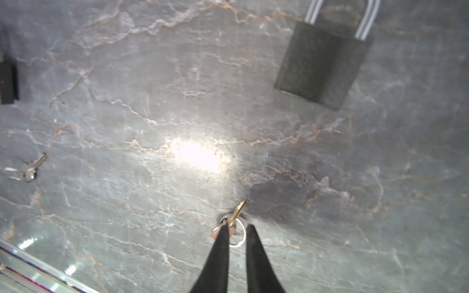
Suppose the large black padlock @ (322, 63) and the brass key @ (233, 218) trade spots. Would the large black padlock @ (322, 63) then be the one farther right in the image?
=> No
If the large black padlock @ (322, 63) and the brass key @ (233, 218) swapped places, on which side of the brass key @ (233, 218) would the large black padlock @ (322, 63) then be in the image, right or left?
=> Left
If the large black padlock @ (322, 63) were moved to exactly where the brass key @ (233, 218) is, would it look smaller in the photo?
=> Yes
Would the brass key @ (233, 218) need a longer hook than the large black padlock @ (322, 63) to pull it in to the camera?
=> Yes
